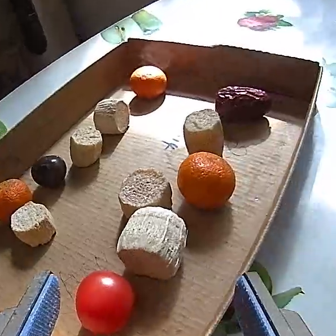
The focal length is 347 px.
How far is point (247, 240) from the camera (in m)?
0.19
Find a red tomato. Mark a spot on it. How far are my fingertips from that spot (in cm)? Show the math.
Where the fingertips would meet: at (148, 281), depth: about 12.9 cm
Red tomato: at (104, 302), depth: about 15.7 cm
Forward = object depth - fingertip depth = 15.7 - 12.9 = 2.8 cm
Right of the fingertips: about -2.0 cm
Down from the fingertips: about 1.8 cm
Straight-line distance = sqrt(forward^2 + right^2 + down^2) = sqrt(2.8^2 + (-2.0)^2 + 1.8^2) = 3.9 cm
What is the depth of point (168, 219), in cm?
17.9
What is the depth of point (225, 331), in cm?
16.2
